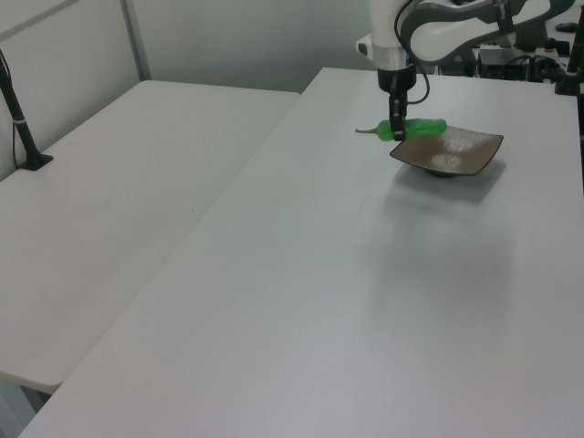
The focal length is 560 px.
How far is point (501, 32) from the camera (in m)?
0.864
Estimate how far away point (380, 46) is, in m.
1.024
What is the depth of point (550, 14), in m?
0.832
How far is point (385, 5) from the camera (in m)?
0.961
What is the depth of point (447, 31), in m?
0.875
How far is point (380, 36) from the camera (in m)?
1.014
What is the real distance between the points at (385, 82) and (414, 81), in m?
0.059
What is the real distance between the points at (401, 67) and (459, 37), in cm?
17.5
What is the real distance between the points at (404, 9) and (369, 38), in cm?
12.6
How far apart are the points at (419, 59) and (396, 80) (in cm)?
14.8
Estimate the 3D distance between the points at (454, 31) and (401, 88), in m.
0.215
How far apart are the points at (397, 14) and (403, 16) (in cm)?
1.4
